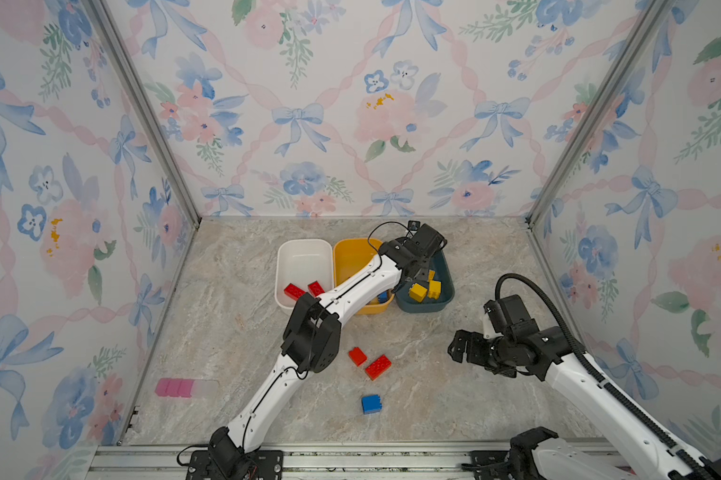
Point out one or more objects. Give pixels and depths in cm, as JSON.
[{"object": "yellow lego brick cube", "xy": [418, 292], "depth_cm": 101.2}, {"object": "small red lego brick", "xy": [358, 357], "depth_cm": 91.3}, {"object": "blue lego brick", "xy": [372, 403], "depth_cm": 84.4}]
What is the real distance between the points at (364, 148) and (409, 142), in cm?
13.2
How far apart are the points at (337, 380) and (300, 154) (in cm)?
65.9
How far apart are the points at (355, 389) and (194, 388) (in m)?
0.39
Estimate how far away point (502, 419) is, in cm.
82.5
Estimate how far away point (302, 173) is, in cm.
113.3
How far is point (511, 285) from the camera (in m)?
1.06
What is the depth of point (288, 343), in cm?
65.0
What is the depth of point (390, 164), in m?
1.10
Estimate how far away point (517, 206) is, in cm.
123.8
